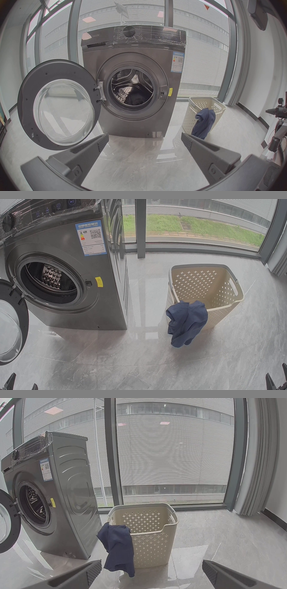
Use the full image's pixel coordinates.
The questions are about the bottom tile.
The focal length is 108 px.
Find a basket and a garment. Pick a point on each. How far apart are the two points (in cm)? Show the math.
Basket: at (148, 534), depth: about 51.1 cm
Garment: at (118, 549), depth: about 45.9 cm
Offset across the image: about 15.0 cm
Depth offset = 51.1 - 45.9 = 5.2 cm
Total distance = sqrt(offset across the image^2 + depth offset^2) = sqrt(15.0^2 + 5.2^2) = 15.9 cm
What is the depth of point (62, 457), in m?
0.45
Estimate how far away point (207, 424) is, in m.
0.95
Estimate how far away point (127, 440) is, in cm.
102.7
